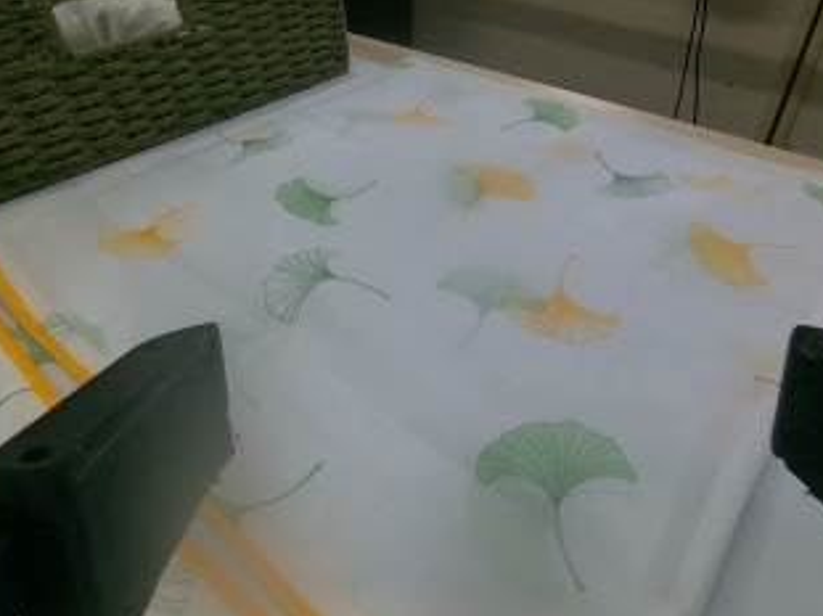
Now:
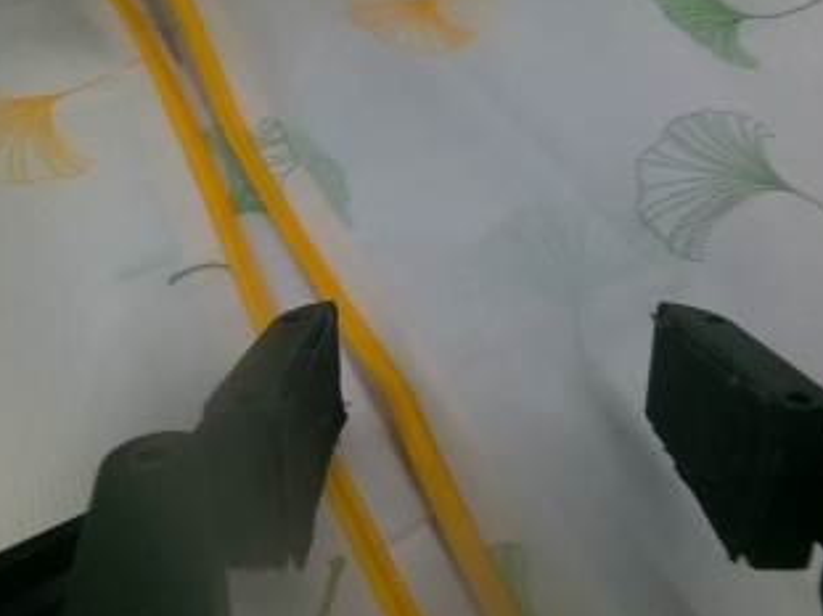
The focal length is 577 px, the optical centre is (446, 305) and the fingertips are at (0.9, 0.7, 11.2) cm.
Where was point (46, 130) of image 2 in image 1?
out of view
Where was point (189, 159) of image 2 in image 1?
[2, 346]
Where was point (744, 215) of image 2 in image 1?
[316, 295]
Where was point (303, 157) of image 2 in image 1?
[75, 328]
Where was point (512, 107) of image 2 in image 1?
[199, 274]
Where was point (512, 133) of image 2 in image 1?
[199, 287]
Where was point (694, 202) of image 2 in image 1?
[292, 295]
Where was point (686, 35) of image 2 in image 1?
[296, 216]
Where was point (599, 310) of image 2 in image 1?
[243, 358]
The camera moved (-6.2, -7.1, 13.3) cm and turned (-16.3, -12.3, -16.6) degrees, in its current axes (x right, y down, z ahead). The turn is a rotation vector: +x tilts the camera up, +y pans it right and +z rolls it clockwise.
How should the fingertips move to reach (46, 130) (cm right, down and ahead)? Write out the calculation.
Match in image 1: out of view, so can't triangulate
Depth by eye ≈ 15.9 cm
Right of the camera = (x - centre x) * depth / focal length = (46 - 446) * 15.9 / 577 = -11.0 cm
Down from the camera = (y - centre y) * depth / focal length = (130 - 305) * 15.9 / 577 = -4.8 cm
Offset = (right, down, depth) - fingertips = (-11.0, -4.8, 15.9) - (0.9, 0.7, 11.2) = (-11.9, -5.5, 4.7) cm
Between the fingers? no
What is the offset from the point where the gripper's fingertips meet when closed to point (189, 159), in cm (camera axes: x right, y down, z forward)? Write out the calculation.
Match in image 1: (2, 346)
Lens distortion: small
Without the rotation = (2, 346) rotated by (16.3, 12.3, 16.6) degrees = (186, 84)
Shift in y = 84 - 159 = -75 px
Pixels from centre = 84 - 305 = -221 px
Depth = (focal length * move down - pixels from centre * move ahead) / shift = (577 * (-7.1) - (-221) * 13.3) / (-75) = (-4096.7 - (-2939.3)) / (-75) = -1157.4 / (-75) = 15.4 cm
Right of the camera = (x - centre x) * depth / focal length = (189 - 446) * 15.4 / 577 = -6.9 cm
Down from the camera = (y - centre y) * depth / focal length = (159 - 305) * 15.4 / 577 = -3.9 cm
Offset = (right, down, depth) - fingertips = (-6.9, -3.9, 15.4) - (0.9, 0.7, 11.2) = (-7.8, -4.6, 4.2) cm
Between the fingers? no
